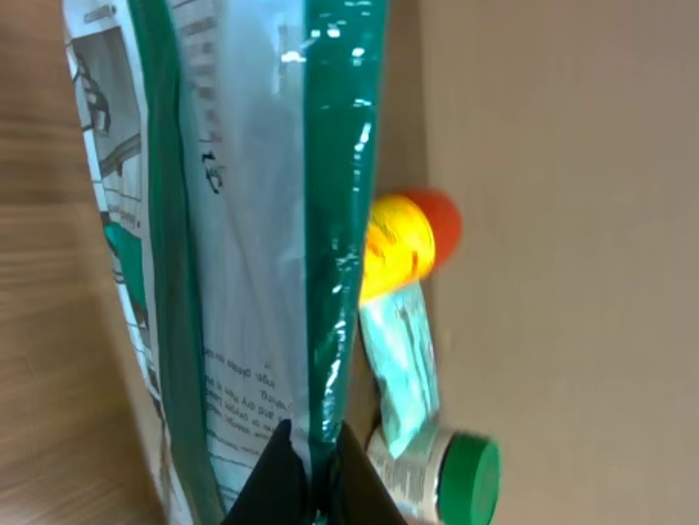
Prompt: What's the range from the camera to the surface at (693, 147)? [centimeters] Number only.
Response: 36.9

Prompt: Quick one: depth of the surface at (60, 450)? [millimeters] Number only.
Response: 178

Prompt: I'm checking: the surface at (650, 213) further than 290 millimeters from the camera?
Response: Yes.

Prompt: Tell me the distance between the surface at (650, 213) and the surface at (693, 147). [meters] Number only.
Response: 0.052

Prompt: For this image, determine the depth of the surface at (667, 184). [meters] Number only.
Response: 0.380

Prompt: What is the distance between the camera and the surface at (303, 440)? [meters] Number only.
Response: 0.079

